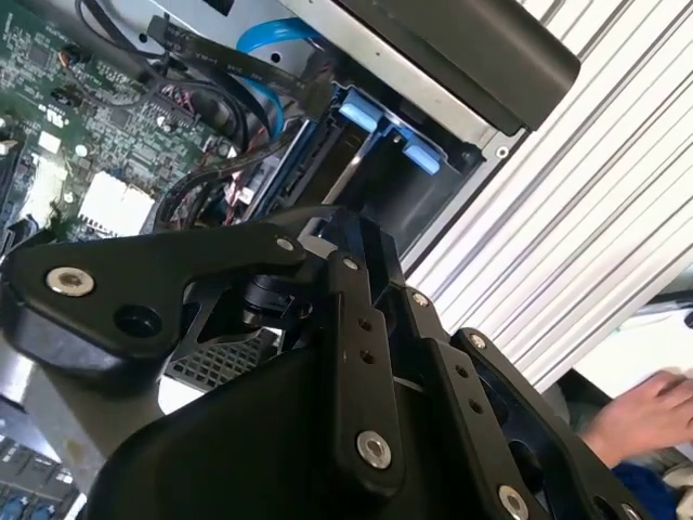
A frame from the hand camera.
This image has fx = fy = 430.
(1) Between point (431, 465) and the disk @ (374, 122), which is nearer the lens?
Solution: point (431, 465)
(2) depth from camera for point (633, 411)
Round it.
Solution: 58 cm
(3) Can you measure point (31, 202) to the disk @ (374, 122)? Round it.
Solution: 30 cm
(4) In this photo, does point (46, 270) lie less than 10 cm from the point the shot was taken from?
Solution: yes
